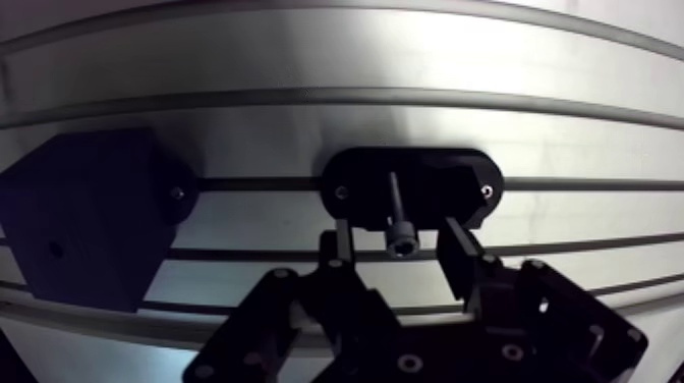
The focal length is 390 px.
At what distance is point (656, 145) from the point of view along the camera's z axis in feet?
0.663

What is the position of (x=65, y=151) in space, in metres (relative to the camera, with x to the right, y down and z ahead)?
(-0.142, -0.024, 0.176)

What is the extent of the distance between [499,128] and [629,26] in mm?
114

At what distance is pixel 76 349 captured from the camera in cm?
28.0

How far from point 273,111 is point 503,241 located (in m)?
0.166

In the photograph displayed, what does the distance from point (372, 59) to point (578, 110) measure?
13.3cm

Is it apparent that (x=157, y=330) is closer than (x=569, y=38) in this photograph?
No

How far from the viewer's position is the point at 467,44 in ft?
0.593

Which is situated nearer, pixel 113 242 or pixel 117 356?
pixel 113 242

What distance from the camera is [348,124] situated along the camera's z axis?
20.3cm

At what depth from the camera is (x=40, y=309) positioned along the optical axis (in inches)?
10.90

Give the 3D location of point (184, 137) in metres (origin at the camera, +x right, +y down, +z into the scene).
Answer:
(-0.079, -0.033, 0.206)

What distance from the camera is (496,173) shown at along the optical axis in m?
0.204

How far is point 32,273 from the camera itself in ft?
0.541

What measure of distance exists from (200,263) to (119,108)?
112 mm

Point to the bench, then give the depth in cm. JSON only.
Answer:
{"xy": [304, 132], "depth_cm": 20.5}

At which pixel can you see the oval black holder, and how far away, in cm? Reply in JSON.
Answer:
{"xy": [449, 178], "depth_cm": 20.3}

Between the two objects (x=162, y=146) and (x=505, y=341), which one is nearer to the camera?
(x=505, y=341)

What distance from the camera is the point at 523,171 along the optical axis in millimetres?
214
